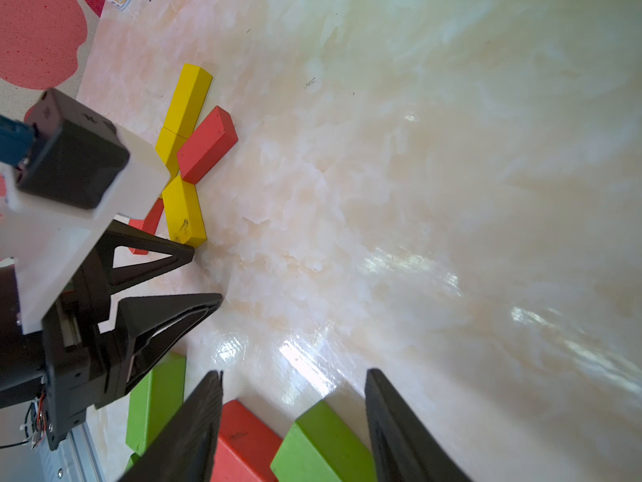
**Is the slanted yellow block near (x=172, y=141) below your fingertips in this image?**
No.

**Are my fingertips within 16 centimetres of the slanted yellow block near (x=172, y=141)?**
no

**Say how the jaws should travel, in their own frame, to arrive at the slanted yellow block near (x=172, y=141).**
Move 4.5 inches to the left, 1.8 inches up and 8.0 inches forward.

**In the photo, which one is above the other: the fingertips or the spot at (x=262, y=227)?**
In the photo, the spot at (x=262, y=227) is above the fingertips.

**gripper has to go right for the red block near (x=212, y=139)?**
no

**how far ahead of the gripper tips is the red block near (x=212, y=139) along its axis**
The red block near (x=212, y=139): 6.5 inches.

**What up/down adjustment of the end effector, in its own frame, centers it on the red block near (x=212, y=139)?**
In the tool frame, the vertical correction needed to align with the red block near (x=212, y=139) is 2.1 inches up.

